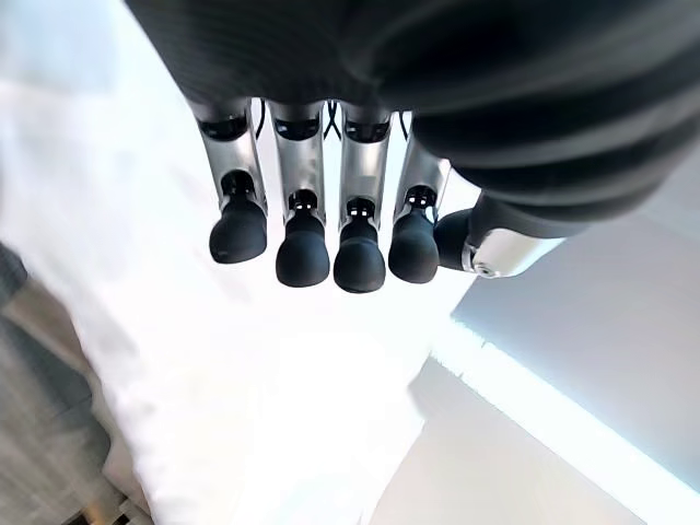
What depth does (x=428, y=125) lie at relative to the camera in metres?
0.079

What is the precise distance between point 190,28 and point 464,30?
0.056 meters

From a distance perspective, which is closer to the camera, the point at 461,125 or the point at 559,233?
the point at 461,125

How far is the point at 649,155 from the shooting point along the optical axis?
0.220ft

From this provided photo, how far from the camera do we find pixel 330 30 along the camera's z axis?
6.4cm

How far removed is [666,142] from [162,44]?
0.108 meters

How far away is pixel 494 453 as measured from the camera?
1.262 meters

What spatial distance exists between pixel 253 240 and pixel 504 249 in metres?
0.091

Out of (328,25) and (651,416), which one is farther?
(651,416)

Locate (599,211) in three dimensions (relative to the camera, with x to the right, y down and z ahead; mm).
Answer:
(62, -18, 88)

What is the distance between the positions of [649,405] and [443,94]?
156.5 centimetres

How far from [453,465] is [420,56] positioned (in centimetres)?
144.0

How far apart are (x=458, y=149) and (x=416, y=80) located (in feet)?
0.062

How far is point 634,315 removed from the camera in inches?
46.93

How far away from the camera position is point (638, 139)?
0.064m

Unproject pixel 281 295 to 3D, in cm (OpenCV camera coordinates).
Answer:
(-10.5, 1.9, 47.0)

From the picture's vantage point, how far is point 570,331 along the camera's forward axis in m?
1.315

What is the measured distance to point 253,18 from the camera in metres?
0.065

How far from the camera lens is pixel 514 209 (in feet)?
0.357

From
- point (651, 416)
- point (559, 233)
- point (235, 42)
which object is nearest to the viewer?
point (235, 42)

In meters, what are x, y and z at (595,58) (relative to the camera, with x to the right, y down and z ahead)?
(0.037, -0.035, 0.053)

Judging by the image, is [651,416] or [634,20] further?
[651,416]

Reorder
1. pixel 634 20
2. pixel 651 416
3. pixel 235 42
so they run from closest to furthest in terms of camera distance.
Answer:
pixel 634 20, pixel 235 42, pixel 651 416
